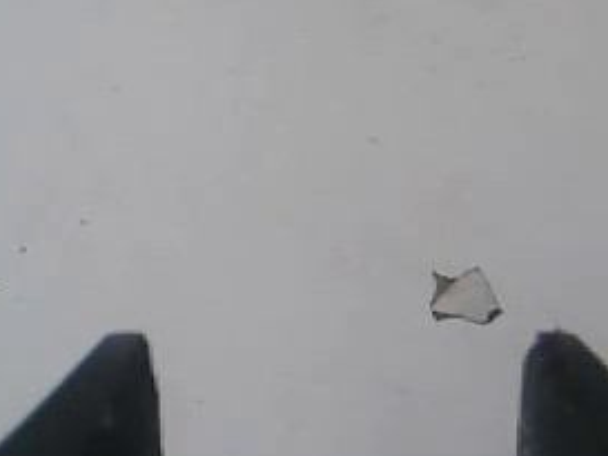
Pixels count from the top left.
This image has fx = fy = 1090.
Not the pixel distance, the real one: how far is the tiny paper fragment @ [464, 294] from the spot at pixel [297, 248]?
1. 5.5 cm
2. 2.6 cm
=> 1. 5.5 cm
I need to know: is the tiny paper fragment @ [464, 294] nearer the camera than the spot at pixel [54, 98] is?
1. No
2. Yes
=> 2. Yes
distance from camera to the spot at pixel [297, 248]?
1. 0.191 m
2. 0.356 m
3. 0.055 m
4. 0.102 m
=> 2. 0.356 m
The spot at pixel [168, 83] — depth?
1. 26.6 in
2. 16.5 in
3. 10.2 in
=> 2. 16.5 in
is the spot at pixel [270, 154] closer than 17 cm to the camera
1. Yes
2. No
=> 2. No
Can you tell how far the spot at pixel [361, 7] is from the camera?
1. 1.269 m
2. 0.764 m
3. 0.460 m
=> 3. 0.460 m
